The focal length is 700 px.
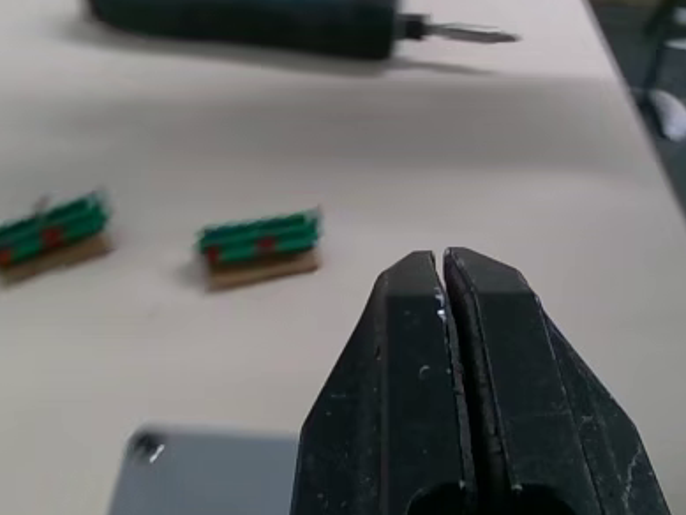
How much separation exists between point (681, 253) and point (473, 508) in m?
0.275

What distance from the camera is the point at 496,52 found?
0.399 m

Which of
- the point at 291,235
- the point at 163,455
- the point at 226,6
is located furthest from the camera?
the point at 226,6

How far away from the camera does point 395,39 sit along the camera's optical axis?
36.1cm

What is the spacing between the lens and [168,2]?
351 millimetres

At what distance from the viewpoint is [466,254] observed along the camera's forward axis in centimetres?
8.3

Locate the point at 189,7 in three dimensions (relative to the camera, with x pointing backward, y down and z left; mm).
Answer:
(-352, -128, 78)

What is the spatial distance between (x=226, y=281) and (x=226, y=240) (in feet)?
0.050

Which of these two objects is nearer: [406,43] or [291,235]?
[291,235]

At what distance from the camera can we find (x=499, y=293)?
0.248 ft

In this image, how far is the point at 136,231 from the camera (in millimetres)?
281

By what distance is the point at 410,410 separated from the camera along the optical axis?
64 mm

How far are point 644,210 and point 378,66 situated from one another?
0.159 metres

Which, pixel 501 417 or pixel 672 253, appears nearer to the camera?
pixel 501 417

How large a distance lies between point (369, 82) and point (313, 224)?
0.412ft

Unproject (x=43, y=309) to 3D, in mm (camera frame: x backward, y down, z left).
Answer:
(-254, 18, 107)

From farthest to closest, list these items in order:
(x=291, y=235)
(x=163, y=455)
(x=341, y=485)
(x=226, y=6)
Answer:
(x=226, y=6) > (x=291, y=235) > (x=163, y=455) > (x=341, y=485)

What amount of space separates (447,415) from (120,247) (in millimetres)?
232

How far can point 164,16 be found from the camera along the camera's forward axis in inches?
13.96

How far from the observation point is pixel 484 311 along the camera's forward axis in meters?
0.073

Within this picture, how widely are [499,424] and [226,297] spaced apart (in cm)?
20.8

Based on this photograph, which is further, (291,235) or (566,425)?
(291,235)

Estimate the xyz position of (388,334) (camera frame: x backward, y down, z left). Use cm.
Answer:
(-7.2, 0.8, -0.5)
